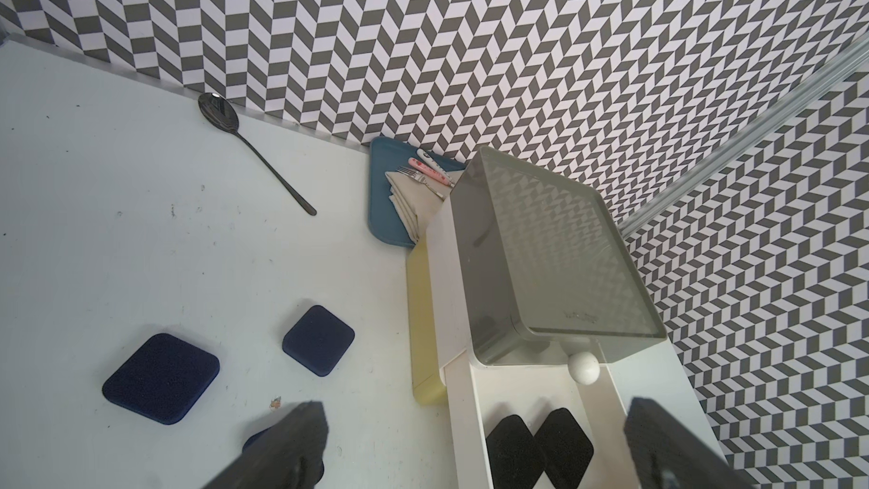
**Question:** Forward distance along the gripper's pointing direction, fingertips to the grey top tier seen at x=552, y=281 in centimetres? Round it.
**Answer:** 19 centimetres

**Question:** Sideways distance, fingertips to the grey top tier seen at x=552, y=281 in centimetres? Round it.
**Answer:** right: 9 centimetres

